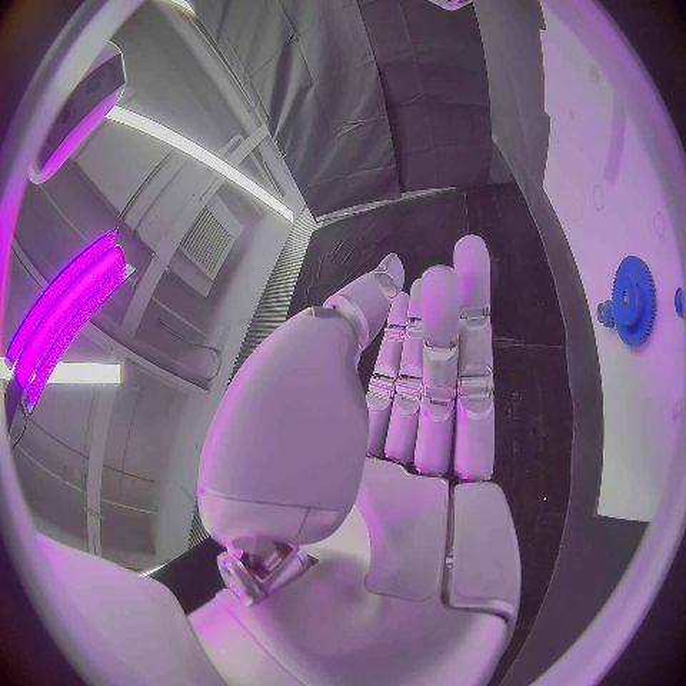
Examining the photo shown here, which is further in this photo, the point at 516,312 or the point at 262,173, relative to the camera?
the point at 262,173

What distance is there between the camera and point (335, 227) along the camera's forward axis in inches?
44.66

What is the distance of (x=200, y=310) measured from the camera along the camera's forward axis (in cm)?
123.9

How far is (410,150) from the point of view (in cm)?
80.4

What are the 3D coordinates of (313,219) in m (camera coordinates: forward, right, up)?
(1.245, -0.232, 0.701)

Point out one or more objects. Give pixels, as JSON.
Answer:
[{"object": "gear", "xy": [633, 296]}]

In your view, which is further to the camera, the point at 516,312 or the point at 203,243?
the point at 203,243

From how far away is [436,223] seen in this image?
841mm

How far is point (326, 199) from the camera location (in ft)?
3.640

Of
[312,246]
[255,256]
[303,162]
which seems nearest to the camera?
[303,162]

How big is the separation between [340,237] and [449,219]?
0.604m

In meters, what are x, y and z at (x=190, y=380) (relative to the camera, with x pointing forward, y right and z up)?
(1.120, -1.117, -0.208)

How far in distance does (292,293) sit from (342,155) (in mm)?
687

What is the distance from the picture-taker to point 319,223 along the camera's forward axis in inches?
48.30

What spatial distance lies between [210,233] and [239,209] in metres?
0.344

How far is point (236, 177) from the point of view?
100.9 centimetres

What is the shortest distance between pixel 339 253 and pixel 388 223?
29.7cm

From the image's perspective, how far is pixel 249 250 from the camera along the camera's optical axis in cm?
154.4
